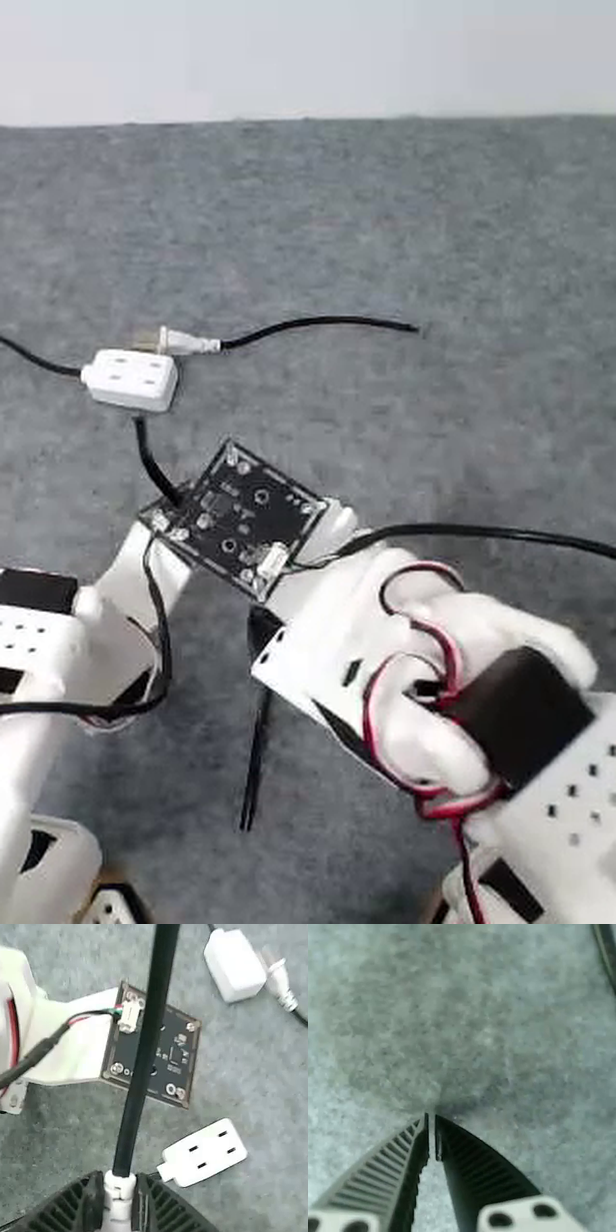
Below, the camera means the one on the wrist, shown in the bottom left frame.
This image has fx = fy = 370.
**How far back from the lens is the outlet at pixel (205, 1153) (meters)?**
0.246 meters

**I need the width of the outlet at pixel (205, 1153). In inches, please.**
1.2 inches

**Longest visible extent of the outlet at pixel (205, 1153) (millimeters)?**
59 millimeters

